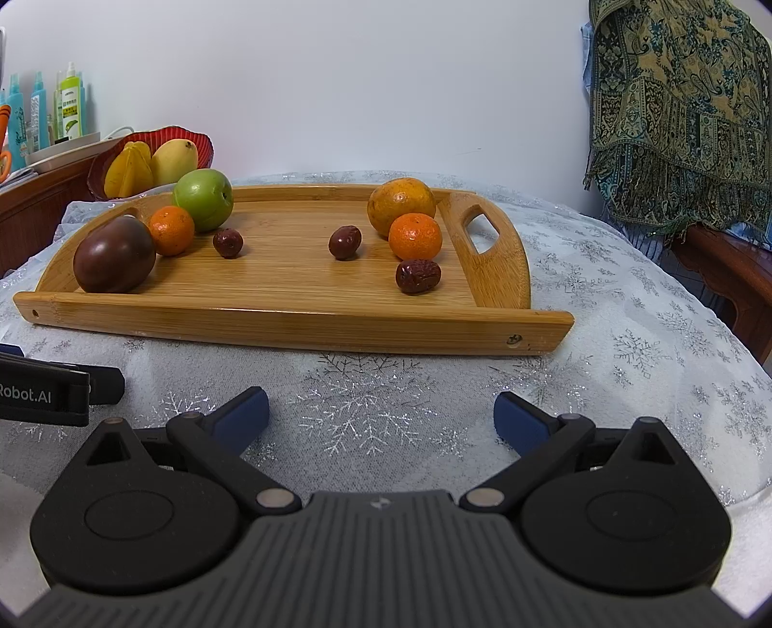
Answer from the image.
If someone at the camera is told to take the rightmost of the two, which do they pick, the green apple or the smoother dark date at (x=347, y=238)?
the smoother dark date
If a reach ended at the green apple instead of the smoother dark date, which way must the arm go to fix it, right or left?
right
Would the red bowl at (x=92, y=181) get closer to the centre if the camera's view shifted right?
no
